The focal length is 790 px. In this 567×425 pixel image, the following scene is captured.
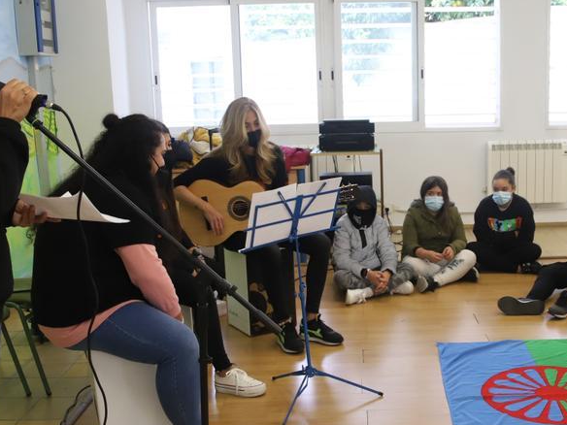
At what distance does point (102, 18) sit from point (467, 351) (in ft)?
10.2

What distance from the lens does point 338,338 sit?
14.5ft

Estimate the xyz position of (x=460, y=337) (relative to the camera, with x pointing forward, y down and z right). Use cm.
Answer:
(440, 71, 100)

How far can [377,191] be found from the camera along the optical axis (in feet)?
24.1

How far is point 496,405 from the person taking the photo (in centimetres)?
344

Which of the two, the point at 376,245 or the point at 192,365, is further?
the point at 376,245

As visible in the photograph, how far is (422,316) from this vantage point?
4842 mm

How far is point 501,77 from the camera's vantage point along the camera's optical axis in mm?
7213

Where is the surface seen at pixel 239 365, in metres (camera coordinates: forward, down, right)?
(4.19, 0.80, -0.23)

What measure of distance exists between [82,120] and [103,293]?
265 centimetres

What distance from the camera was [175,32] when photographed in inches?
297

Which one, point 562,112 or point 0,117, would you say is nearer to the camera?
point 0,117

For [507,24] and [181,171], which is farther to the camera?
[507,24]

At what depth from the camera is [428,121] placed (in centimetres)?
740

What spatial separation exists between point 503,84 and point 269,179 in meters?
3.47

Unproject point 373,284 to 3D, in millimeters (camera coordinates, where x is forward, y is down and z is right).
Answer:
(5259, 483, 600)

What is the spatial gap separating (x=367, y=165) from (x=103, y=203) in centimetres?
470

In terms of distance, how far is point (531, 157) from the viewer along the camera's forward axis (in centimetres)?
725

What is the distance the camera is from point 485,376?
377cm

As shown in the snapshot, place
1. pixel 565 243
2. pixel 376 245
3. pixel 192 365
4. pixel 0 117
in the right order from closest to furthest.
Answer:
pixel 0 117
pixel 192 365
pixel 376 245
pixel 565 243

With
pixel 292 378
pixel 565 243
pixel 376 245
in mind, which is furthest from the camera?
pixel 565 243

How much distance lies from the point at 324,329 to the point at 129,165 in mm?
1887

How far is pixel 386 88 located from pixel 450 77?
60 centimetres
